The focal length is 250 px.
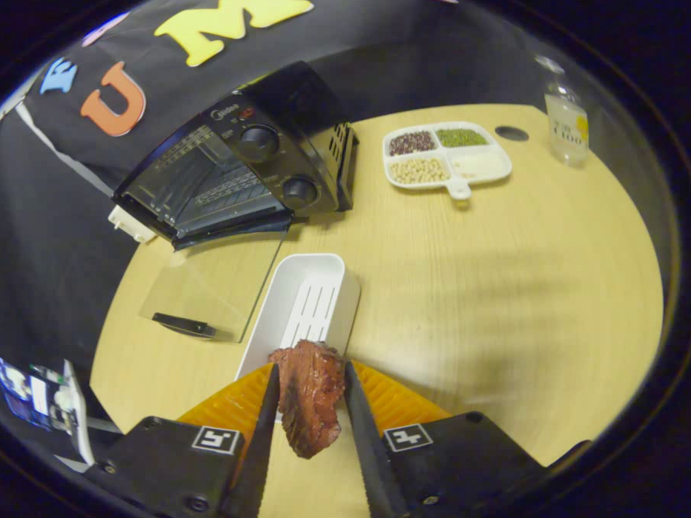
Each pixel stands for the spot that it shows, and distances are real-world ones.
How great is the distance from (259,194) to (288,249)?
113 millimetres

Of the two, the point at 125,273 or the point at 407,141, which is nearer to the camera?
the point at 407,141

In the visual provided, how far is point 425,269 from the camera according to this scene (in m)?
0.215

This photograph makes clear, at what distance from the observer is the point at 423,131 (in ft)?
1.068

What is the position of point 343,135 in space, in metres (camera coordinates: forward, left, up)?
(0.331, -0.004, 0.214)

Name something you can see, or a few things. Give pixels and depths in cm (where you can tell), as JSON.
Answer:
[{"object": "round wooden table", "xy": [506, 296], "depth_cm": 16.6}, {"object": "clear bottle", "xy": [566, 115]}, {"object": "tabletop", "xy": [510, 133]}, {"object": "black toaster oven", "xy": [244, 165]}, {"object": "white divided dish", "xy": [447, 157], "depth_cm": 27.4}, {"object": "white slotted tray", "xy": [305, 303], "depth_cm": 23.5}]

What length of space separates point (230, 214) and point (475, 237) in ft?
1.064

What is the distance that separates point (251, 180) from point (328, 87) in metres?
0.227

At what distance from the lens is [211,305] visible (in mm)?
301

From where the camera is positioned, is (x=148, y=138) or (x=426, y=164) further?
(x=148, y=138)

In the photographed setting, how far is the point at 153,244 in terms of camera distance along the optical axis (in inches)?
21.79

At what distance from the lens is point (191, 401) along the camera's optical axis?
0.215 m

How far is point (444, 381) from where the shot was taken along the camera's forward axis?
14.9 centimetres

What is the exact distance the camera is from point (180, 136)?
0.601ft

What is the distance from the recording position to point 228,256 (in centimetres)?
34.9

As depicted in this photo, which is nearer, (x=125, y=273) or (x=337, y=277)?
(x=337, y=277)

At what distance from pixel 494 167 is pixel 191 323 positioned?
1.350 ft

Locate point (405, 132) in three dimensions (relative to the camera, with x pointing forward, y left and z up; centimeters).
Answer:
(34.5, -10.5, 23.5)
